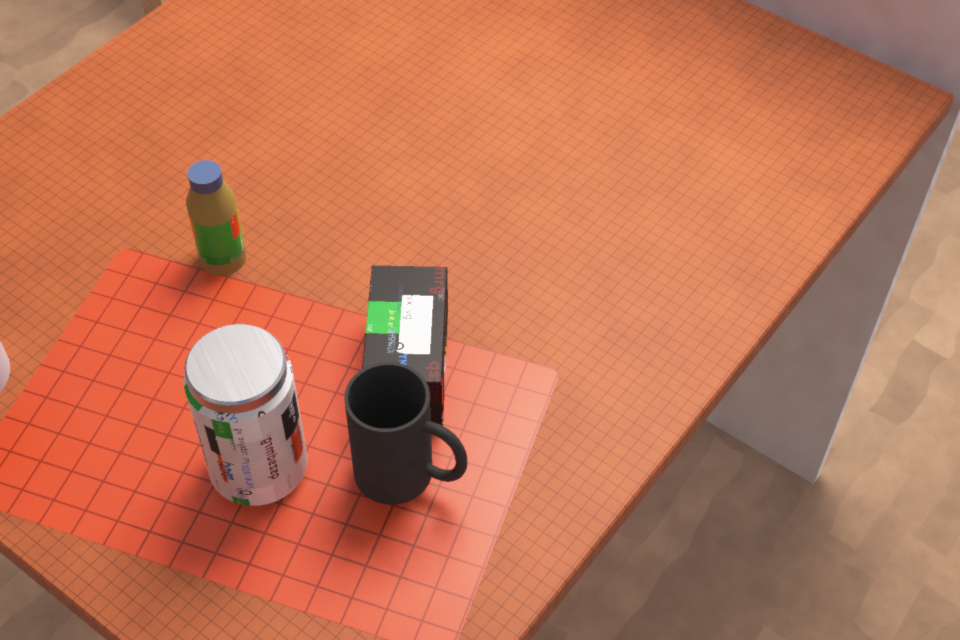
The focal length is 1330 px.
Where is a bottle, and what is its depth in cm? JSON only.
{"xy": [214, 220], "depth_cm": 121.3}
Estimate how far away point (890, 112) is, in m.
1.421
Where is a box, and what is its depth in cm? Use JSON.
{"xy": [410, 324], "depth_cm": 114.7}
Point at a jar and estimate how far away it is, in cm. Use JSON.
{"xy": [246, 414], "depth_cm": 101.3}
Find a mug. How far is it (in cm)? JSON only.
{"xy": [398, 450], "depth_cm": 105.5}
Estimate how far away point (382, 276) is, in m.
1.181
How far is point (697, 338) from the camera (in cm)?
123.1
